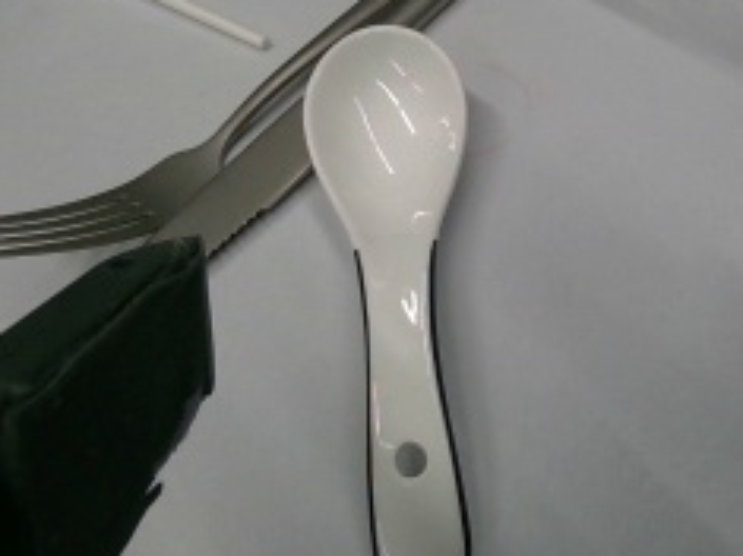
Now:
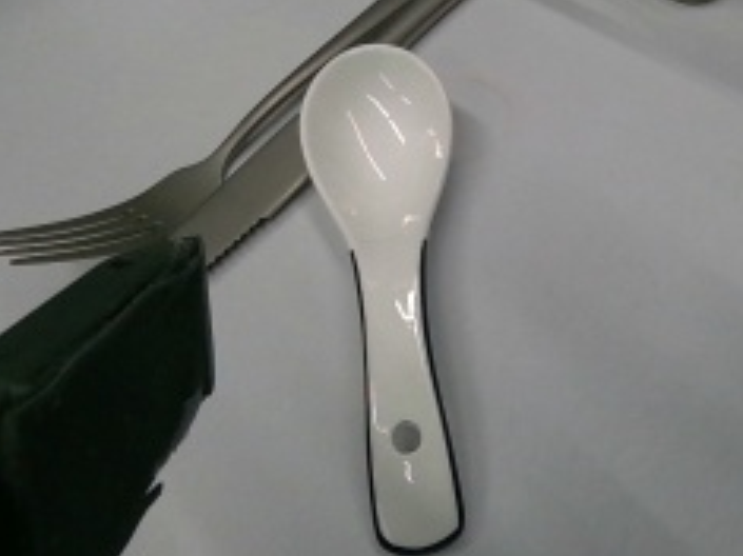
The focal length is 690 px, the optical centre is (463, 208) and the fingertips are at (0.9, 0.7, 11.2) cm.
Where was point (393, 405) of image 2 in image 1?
[397, 421]
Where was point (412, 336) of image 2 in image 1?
[419, 343]
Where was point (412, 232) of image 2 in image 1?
[422, 230]
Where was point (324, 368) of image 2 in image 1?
[324, 373]
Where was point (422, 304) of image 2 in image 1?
[430, 309]
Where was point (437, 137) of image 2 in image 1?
[451, 128]
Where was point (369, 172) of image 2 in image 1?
[376, 164]
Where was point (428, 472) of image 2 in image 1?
[433, 499]
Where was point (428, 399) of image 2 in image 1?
[434, 415]
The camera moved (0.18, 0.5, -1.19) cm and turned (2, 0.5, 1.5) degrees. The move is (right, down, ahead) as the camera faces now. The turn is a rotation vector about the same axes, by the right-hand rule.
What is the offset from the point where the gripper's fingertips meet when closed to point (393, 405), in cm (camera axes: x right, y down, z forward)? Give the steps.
Match in image 1: (397, 421)
Lens distortion: small
Corrected for the turn = (397, 421) rotated by (-2, -0.5, -1.5) degrees = (396, 450)
Parallax in y = 450 − 405 = 45 px
Pixels from centre = 450 − 208 = 242 px
Depth = (focal length × move down − pixels from centre × move ahead) ÷ parallax = (690 × 0.5 − 242 × (-1.19)) ÷ 45 = (345 − (-287.98)) ÷ 45 = 632.98 ÷ 45 = 14.1 cm
Right of the camera = (x − centre x) × depth ÷ focal length = (393 − 463) × 14.1 ÷ 690 = -1.4 cm
Down from the camera = (y − centre y) × depth ÷ focal length = (405 − 208) × 14.1 ÷ 690 = 4.0 cm
From the fingertips = (right, down, depth) − fingertips = (-1.4, 4.0, 14.1) − (0.9, 0.7, 11.2) = (-2.3, 3.3, 2.9) cm
Between the fingers? no
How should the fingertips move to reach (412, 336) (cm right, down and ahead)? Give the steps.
Match in image 1: (419, 343)
Lens distortion: small
Corrected for the turn = (419, 343) rotated by (-2, -0.5, -1.5) degrees = (416, 369)
Parallax in y = 369 − 336 = 33 px
Pixels from centre = 369 − 208 = 161 px
Depth = (focal length × move down − pixels from centre × move ahead) ÷ parallax = (690 × 0.5 − 161 × (-1.19)) ÷ 33 = (345 − (-191.59)) ÷ 33 = 536.59 ÷ 33 = 16.3 cm
Right of the camera = (x − centre x) × depth ÷ focal length = (412 − 463) × 16.3 ÷ 690 = -1.2 cm
Down from the camera = (y − centre y) × depth ÷ focal length = (336 − 208) × 16.3 ÷ 690 = 3.0 cm
From the fingertips = (right, down, depth) − fingertips = (-1.2, 3.0, 16.3) − (0.9, 0.7, 11.2) = (-2.1, 2.3, 5.1) cm
Between the fingers? no
